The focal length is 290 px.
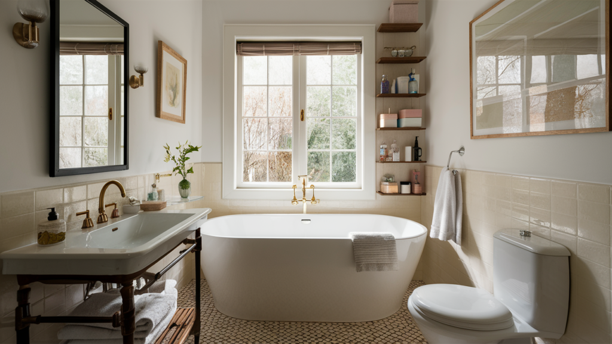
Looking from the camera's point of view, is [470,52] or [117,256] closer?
[117,256]

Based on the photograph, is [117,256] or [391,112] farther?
[391,112]

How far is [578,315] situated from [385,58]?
7.58ft

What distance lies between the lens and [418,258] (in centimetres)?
216

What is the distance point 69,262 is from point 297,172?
86.1 inches

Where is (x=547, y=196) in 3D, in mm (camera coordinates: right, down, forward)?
(1229, 126, 1484)

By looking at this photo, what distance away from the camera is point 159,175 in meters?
2.15

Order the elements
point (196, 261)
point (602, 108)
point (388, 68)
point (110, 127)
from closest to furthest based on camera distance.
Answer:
point (602, 108)
point (110, 127)
point (196, 261)
point (388, 68)

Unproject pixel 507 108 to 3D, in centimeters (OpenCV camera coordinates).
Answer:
(122, -39, 177)

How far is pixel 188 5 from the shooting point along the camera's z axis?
2.66 meters

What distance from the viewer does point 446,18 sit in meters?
2.49

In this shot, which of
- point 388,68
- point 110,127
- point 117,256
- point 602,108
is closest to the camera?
point 117,256

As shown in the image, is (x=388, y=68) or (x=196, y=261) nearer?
(x=196, y=261)

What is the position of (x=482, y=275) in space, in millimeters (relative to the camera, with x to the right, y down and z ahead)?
(1209, 710, 1998)

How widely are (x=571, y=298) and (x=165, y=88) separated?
2.77 m

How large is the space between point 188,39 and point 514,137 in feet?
8.90

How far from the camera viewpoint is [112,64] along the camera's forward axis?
1.64 meters

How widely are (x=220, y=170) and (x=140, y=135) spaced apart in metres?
1.03

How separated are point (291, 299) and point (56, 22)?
2016 millimetres

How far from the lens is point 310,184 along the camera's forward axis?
297 cm

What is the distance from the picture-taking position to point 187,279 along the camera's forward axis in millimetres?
2783

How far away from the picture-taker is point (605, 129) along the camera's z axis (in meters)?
1.23

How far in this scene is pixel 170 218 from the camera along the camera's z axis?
1.71m
